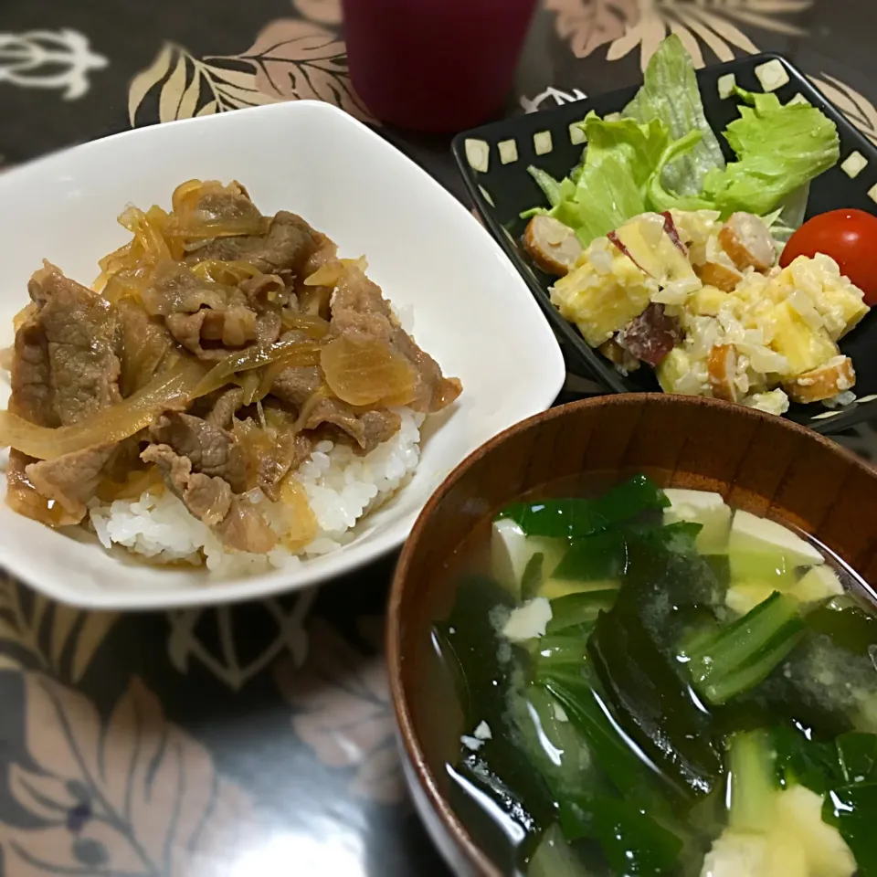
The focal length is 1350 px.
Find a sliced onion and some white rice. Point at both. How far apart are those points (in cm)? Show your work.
Sliced onion: pixel (257, 362), depth ≈ 35.3 cm
White rice: pixel (320, 481), depth ≈ 35.8 cm
Difference across the image ≈ 3.5 cm
Depth difference = 35.8 - 35.3 = 0.5 cm
Straight-line distance = √(difference across the image² + depth difference²) = √(3.5² + 0.5²) = 3.5 cm
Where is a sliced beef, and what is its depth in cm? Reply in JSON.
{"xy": [65, 353], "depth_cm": 34.5}
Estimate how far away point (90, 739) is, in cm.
33.4
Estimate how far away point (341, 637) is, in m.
0.354
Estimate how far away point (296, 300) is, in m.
0.379
